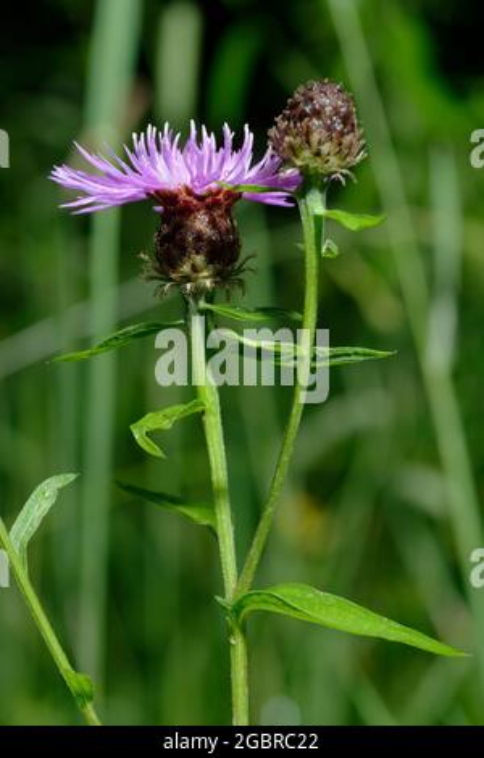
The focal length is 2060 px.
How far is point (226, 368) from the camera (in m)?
0.337
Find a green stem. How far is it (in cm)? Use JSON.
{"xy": [221, 507], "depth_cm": 31.5}
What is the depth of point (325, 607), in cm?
30.1
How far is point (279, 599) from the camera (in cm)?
30.1
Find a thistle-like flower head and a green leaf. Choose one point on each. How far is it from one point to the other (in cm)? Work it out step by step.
Thistle-like flower head: pixel (183, 197), depth: about 33.6 cm
Green leaf: pixel (334, 615), depth: about 29.9 cm
Difference in the image plane: about 6.8 cm
Depth difference = 33.6 - 29.9 = 3.7 cm
Distance = sqrt(difference in the image plane^2 + depth difference^2) = sqrt(6.8^2 + 3.7^2) = 7.7 cm
